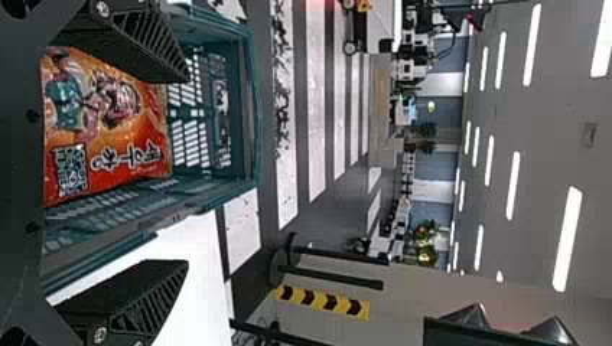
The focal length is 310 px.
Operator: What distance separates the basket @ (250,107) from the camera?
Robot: That's 40.3 centimeters.
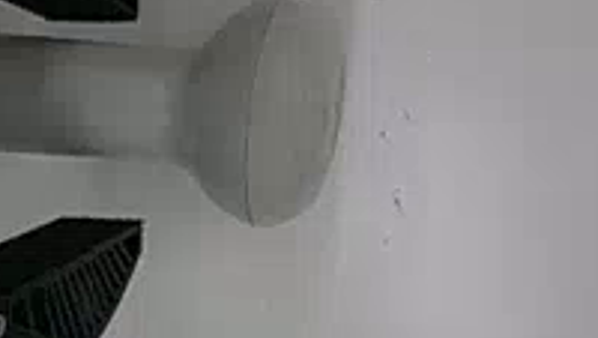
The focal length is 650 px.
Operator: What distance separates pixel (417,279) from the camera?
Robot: That's 28.0 centimeters.
